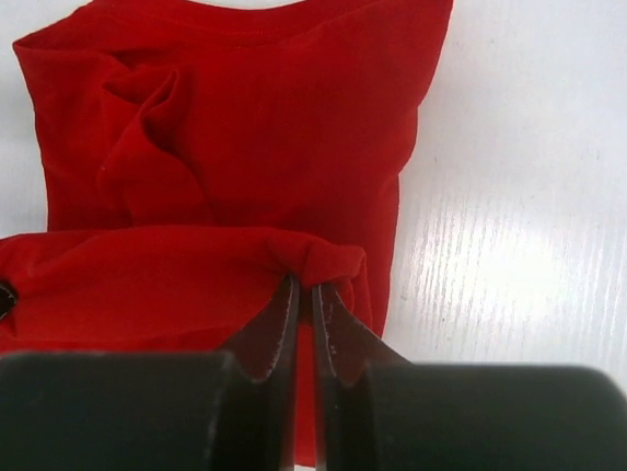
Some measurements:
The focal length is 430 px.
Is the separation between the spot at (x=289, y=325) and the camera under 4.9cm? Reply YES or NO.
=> NO
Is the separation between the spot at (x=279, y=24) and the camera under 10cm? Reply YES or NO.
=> NO
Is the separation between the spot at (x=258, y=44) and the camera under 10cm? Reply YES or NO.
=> NO
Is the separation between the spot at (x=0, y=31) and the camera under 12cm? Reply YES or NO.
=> NO
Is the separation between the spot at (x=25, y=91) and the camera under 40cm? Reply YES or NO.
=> YES
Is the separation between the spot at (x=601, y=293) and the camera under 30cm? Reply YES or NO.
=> YES
